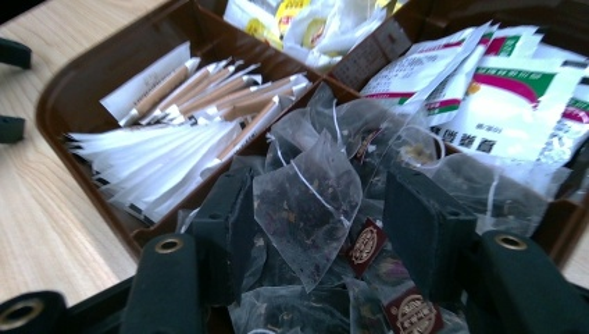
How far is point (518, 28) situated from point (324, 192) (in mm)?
160

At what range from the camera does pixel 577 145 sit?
0.14 m

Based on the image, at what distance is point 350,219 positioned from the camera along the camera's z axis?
0.411ft

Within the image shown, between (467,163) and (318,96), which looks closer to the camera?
(467,163)

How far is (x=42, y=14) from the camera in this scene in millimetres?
341

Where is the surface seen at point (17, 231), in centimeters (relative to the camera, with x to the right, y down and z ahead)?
(-18.5, 4.3, 20.1)

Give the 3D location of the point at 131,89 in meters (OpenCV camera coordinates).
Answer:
(-0.104, -0.049, 0.192)

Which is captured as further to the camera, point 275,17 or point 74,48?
point 74,48

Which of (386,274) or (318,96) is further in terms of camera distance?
(318,96)

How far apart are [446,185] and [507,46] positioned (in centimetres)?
10.9

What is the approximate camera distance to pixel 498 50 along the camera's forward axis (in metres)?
0.17

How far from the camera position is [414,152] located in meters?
0.14

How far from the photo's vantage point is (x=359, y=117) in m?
0.15

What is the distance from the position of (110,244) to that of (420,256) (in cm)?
18.7

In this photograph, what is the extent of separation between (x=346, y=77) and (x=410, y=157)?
0.246ft

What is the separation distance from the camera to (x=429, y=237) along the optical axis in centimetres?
7.2

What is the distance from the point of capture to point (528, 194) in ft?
0.39

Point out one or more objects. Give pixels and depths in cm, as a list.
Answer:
- brown divided tray [84,77]: 18.6 cm
